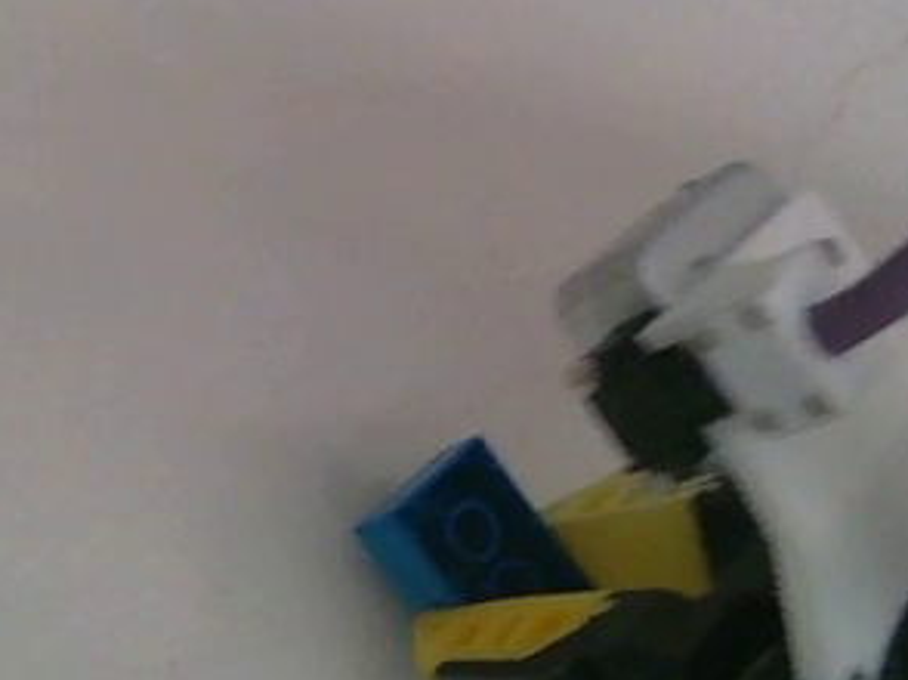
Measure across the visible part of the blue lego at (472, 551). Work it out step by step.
Actual size ~ 3.6 cm
Opposite edges: (405, 602), (531, 508)
Size in pixels = sqrt((531 - 405)**2 + (602 - 508)**2) = 157 px
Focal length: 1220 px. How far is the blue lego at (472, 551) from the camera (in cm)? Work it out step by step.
Distance = focal length * actual size / size in pixels = 1220 * 3.6 / 157 = 28.0 cm
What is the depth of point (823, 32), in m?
0.41
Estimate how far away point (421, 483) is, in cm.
27.2
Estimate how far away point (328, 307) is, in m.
0.31
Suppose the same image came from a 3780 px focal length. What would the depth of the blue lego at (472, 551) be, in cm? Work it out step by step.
Distance = focal length * actual size / size in pixels = 3780 * 3.6 / 157 = 86.7 cm
